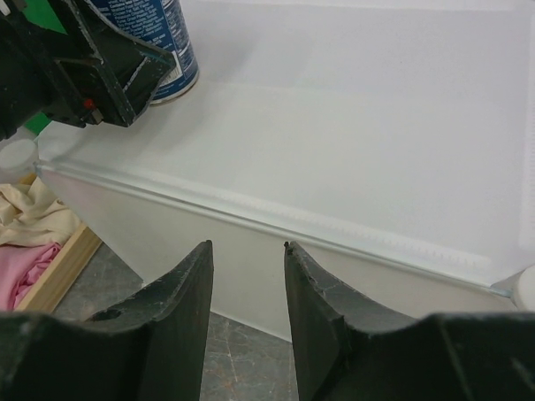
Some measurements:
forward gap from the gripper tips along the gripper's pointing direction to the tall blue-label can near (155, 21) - 207 mm
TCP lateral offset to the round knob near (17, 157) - 207 mm left
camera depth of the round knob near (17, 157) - 306 mm
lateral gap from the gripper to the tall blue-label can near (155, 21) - 74 mm left
